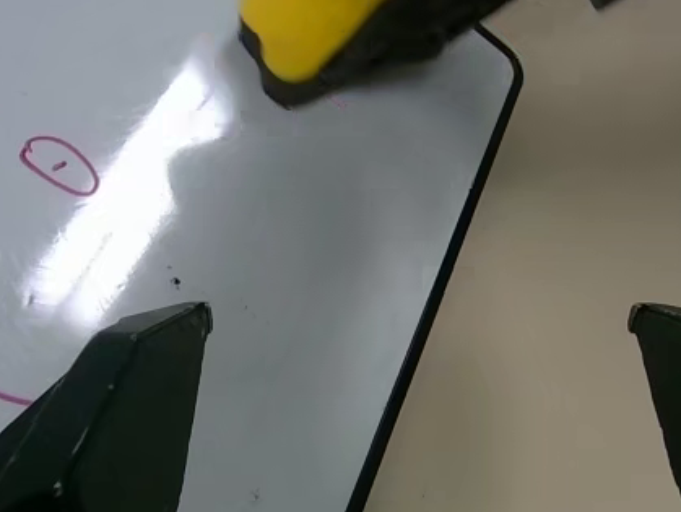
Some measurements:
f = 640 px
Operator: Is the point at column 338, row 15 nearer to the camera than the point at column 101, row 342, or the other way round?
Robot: point at column 101, row 342
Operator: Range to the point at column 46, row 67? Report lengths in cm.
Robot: 17.1
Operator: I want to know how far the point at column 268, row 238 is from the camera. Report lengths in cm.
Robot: 17.7
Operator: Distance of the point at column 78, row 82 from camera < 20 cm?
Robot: yes
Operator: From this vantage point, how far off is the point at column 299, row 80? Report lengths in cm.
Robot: 19.1
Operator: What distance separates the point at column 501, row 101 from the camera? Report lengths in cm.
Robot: 23.3
